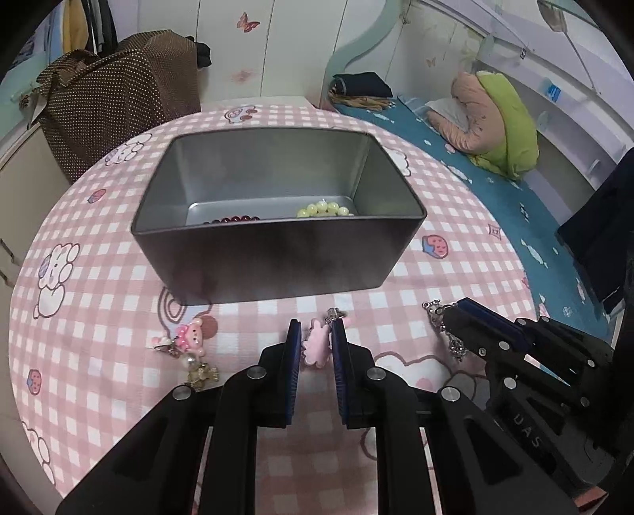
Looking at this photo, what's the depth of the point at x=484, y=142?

95.3cm.

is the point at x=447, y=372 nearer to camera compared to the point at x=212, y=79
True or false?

True.

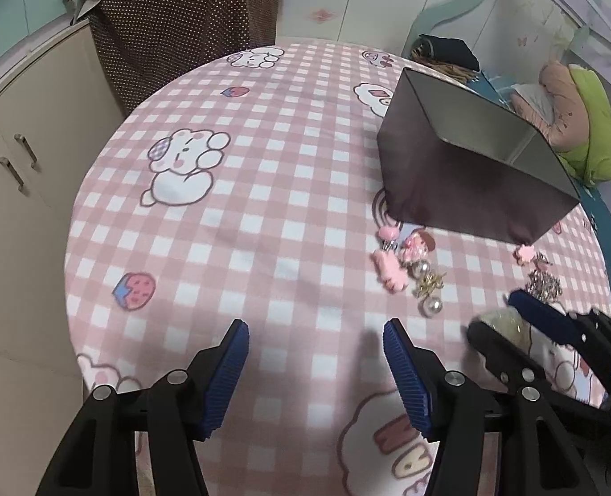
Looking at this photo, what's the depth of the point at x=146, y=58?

58.9cm.

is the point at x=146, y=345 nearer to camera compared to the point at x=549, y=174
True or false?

True.

